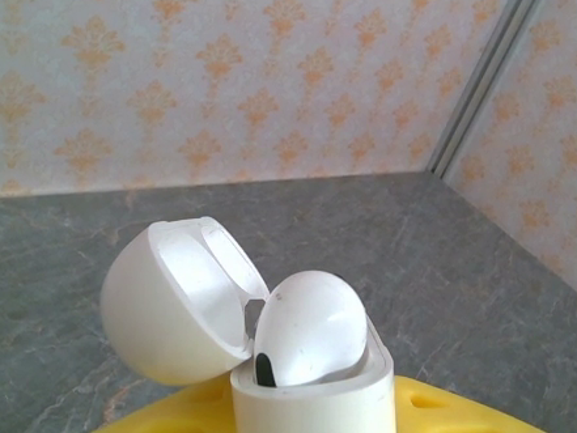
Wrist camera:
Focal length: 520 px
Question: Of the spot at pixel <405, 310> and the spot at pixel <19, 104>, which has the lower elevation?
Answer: spot at pixel <405, 310>

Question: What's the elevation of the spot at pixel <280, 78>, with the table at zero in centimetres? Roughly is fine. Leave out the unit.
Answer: 14

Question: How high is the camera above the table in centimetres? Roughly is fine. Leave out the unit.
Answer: 36

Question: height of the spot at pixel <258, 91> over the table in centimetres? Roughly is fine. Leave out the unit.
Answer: 12

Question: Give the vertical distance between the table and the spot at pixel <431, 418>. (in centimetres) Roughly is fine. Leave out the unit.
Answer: 30

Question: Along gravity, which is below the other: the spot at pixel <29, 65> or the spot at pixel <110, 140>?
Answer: spot at pixel <110, 140>

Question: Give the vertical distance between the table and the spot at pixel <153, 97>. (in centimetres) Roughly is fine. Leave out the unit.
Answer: 10

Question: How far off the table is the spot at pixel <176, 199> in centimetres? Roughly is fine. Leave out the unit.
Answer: 0

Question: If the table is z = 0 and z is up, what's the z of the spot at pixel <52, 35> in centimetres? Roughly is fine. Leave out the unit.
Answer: 16

